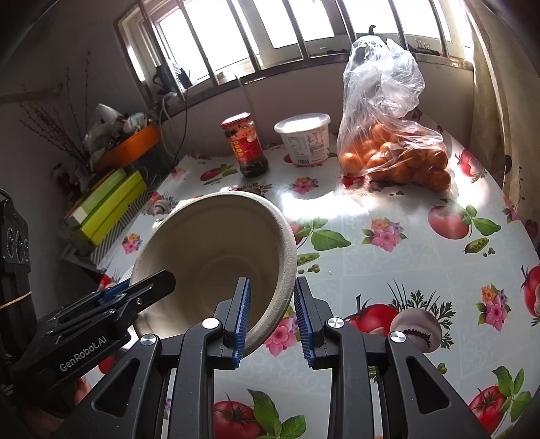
Which one's nearer, the surface at (367, 140) or the surface at (282, 58)? Answer in a sentence. -> Of the surface at (367, 140) and the surface at (282, 58), nearest the camera position is the surface at (367, 140).
Estimate how far from the lens the tomato-and-flower tablecloth seen at (405, 256) is. Report lengths in centimetres. No need to be exact. Answer in a sentence. -> The estimated depth of the tomato-and-flower tablecloth seen at (405, 256) from the camera is 20 cm.
What's the distance to the surface at (311, 335) from the camera position? Report lengths in centimetres. No need to be exact. Answer in a sentence. -> The depth at the surface at (311, 335) is 7 cm.
